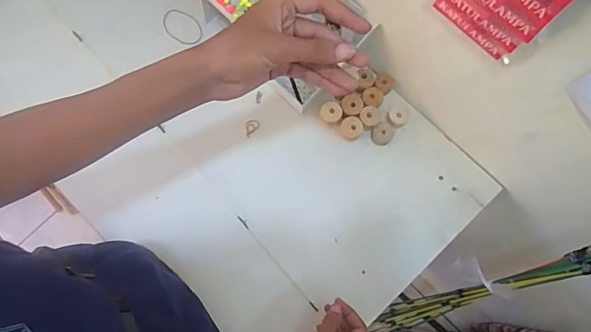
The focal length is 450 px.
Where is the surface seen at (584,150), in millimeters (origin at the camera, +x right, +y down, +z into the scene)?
(331, -16, 566)

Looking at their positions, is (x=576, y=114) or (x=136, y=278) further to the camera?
(x=576, y=114)

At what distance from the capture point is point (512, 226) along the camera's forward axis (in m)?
0.817

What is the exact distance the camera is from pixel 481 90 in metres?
0.619

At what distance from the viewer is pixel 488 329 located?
3.835 ft

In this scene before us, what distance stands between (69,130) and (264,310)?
0.395 metres

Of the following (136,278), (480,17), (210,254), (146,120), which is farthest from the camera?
(210,254)

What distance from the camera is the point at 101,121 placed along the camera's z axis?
1.267ft

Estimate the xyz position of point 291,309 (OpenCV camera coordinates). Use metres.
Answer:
(-0.006, 0.211, 0.654)

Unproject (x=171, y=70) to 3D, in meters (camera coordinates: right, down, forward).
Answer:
(-0.109, -0.083, 0.392)

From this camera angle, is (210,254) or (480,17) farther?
(210,254)

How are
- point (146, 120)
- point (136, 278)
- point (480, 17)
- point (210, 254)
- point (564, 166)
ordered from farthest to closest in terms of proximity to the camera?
1. point (210, 254)
2. point (564, 166)
3. point (480, 17)
4. point (136, 278)
5. point (146, 120)

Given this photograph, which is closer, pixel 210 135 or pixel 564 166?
pixel 564 166

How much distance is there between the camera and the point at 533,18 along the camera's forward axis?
465 millimetres

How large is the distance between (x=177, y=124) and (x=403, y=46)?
354 mm

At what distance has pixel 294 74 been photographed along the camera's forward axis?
0.449 m

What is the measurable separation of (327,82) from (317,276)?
13.26 inches

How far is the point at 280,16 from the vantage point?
1.340 ft

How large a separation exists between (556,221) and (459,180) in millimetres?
142

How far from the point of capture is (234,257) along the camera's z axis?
673 millimetres

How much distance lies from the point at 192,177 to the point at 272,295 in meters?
0.219

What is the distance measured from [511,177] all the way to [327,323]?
356 mm

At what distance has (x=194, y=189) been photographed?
2.269 feet
